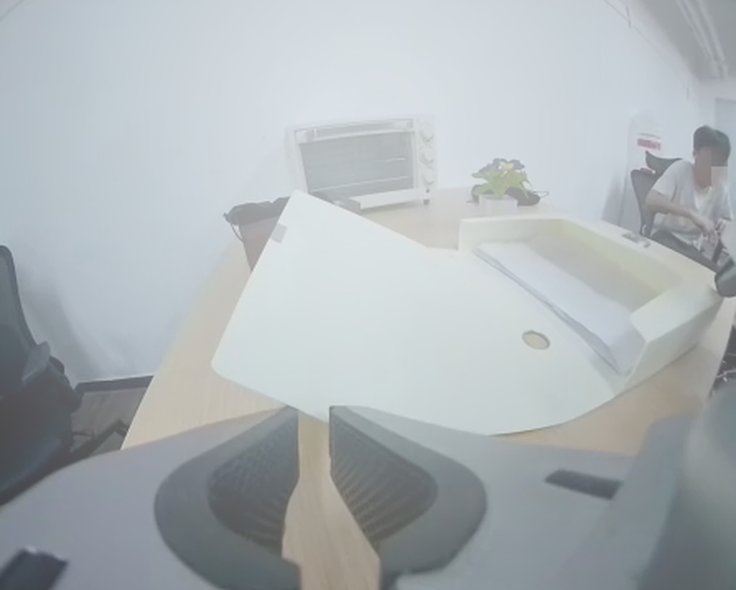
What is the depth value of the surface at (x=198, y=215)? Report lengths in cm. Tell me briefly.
74.0 cm.

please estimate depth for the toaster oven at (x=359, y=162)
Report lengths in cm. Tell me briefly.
Looks like 63.9 cm.

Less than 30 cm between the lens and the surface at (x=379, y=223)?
nope

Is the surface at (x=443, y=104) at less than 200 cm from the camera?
yep

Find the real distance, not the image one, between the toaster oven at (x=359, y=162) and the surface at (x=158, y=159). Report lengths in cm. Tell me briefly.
Roughly 69.7 cm in a straight line.

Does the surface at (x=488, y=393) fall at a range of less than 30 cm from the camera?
yep

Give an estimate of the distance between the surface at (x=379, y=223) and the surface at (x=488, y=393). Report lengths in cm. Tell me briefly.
Roughly 50.8 cm in a straight line.

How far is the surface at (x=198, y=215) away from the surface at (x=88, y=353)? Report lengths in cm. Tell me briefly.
~107.5 cm

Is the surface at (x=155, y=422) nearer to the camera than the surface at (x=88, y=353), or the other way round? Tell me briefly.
The surface at (x=155, y=422) is closer to the camera.

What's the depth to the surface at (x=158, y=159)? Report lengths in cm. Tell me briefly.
Its depth is about 59.2 cm.

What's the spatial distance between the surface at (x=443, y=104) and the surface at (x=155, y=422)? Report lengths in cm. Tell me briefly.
I get 121.5 cm.

